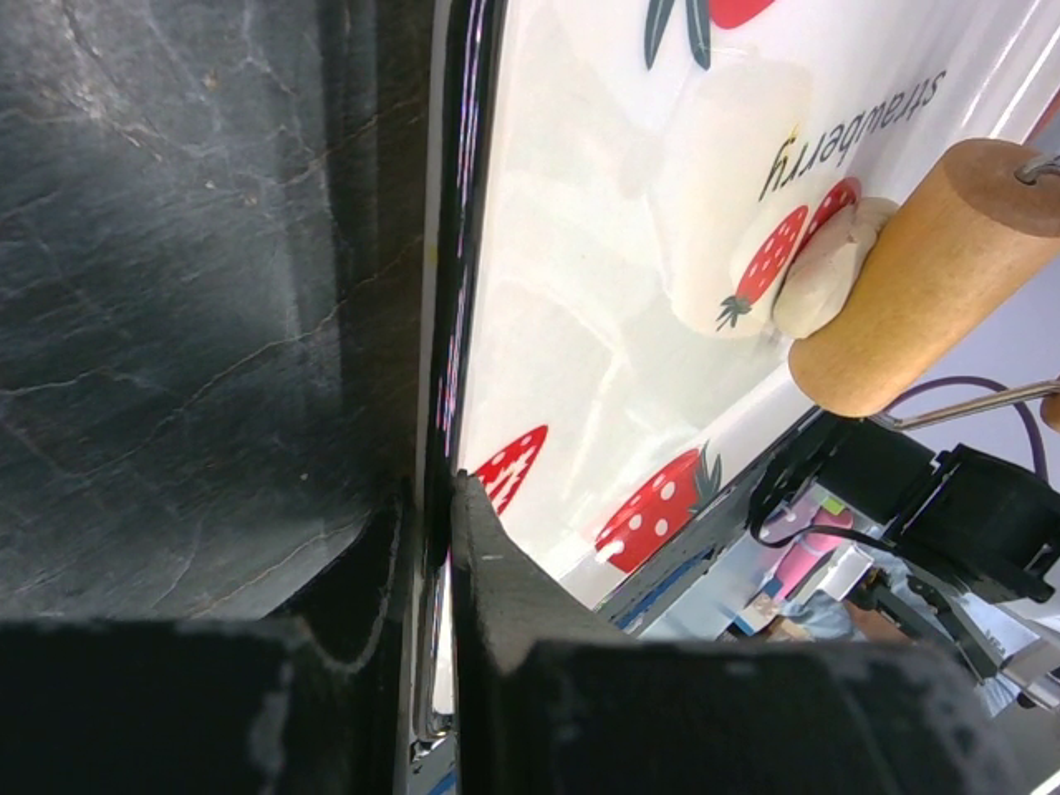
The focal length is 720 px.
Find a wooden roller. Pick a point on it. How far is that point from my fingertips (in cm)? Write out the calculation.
Where the fingertips would meet: pixel (432, 489), depth ≈ 14.9 cm
Wooden roller: pixel (979, 227), depth ≈ 19.6 cm
Forward = object depth - fingertip depth = 19.6 - 14.9 = 4.7 cm
Right of the fingertips ≈ 15.1 cm
Down from the fingertips ≈ -6.6 cm
Distance = sqrt(forward^2 + right^2 + down^2) = sqrt(4.7^2 + 15.1^2 + (-6.6)^2) = 17.1 cm
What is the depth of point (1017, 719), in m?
0.960
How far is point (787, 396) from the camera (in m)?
0.353
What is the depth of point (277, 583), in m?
0.139
